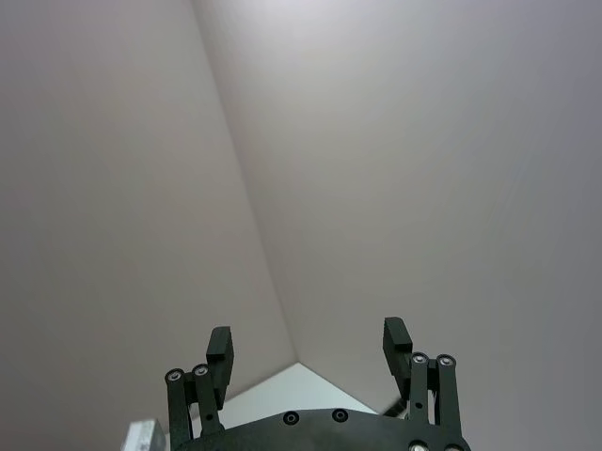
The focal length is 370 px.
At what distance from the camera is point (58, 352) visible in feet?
2.649

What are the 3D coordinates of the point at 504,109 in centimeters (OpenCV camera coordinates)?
(19.0, -10.7, 33.7)

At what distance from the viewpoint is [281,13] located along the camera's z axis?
61.1cm

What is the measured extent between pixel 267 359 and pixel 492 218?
838 mm

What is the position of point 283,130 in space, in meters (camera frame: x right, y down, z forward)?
(-0.029, -0.190, 0.736)

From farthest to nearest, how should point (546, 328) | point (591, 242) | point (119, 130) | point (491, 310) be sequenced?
point (119, 130) → point (491, 310) → point (546, 328) → point (591, 242)

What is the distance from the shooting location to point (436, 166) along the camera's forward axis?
426mm

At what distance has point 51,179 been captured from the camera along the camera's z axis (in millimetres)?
787

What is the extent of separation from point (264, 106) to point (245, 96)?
0.301 feet

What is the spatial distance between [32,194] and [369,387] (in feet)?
2.651

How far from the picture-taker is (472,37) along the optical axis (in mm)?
343

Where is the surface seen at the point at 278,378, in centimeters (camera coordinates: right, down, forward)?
(-5.2, 41.8, 101.3)

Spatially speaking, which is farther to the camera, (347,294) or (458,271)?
(347,294)

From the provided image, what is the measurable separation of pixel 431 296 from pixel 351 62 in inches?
13.28

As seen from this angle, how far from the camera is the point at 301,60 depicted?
60.1 cm

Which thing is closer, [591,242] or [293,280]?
[591,242]

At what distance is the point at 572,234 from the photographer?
0.323m

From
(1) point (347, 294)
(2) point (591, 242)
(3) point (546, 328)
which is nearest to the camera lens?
(2) point (591, 242)

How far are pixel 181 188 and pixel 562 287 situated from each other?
2.662ft

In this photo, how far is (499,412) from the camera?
18.42 inches

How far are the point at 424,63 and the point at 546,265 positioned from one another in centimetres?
24.1

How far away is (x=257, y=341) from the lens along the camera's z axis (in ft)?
3.440

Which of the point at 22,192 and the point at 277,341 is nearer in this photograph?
the point at 22,192
